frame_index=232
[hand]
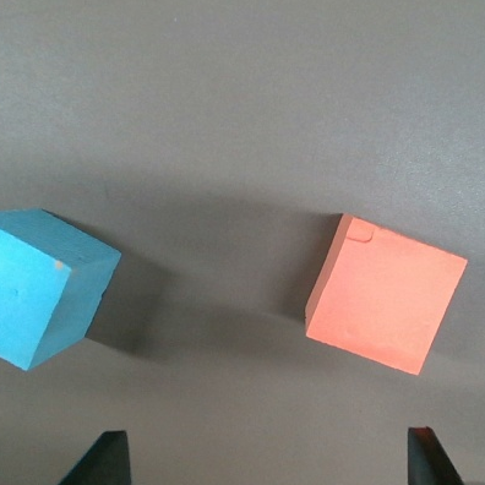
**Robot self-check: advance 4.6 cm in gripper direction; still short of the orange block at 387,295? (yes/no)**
Yes.

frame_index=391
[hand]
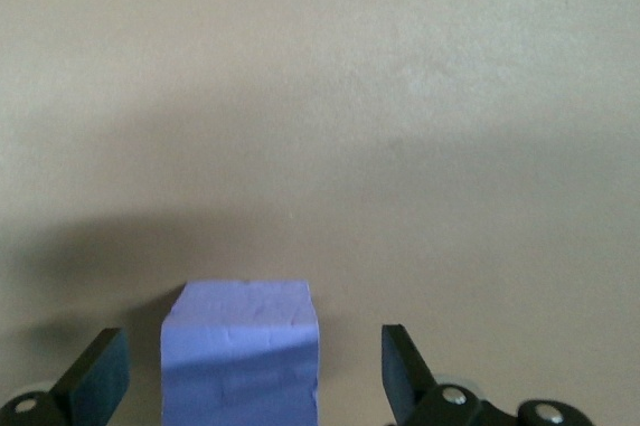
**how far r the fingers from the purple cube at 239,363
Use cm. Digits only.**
1.2

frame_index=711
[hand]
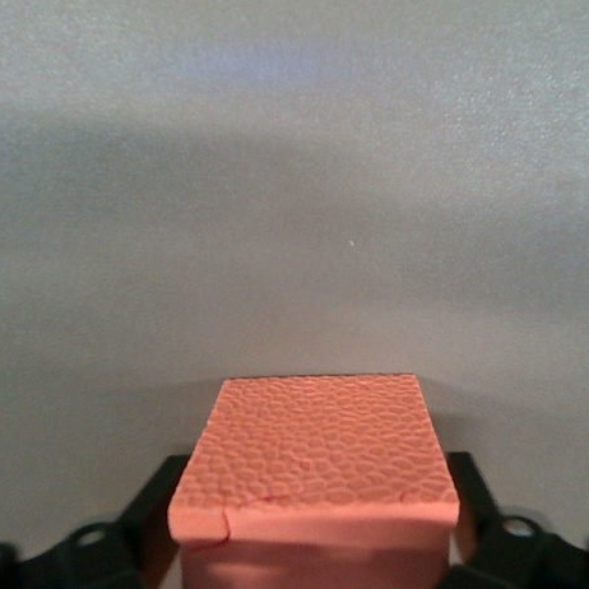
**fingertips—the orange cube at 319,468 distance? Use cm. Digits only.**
5.6

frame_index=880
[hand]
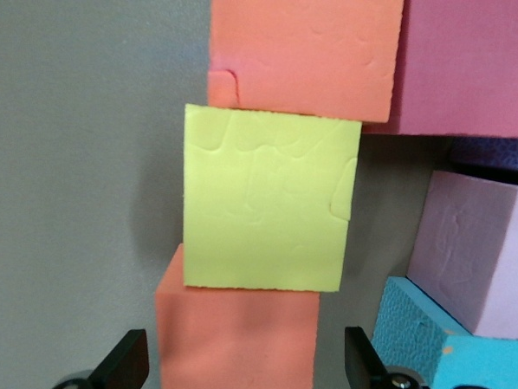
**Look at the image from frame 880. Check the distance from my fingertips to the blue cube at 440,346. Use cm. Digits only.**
8.7

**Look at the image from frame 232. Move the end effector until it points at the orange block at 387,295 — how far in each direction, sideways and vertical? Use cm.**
right 5.3 and up 3.6

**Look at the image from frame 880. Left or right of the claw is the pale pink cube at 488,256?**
right

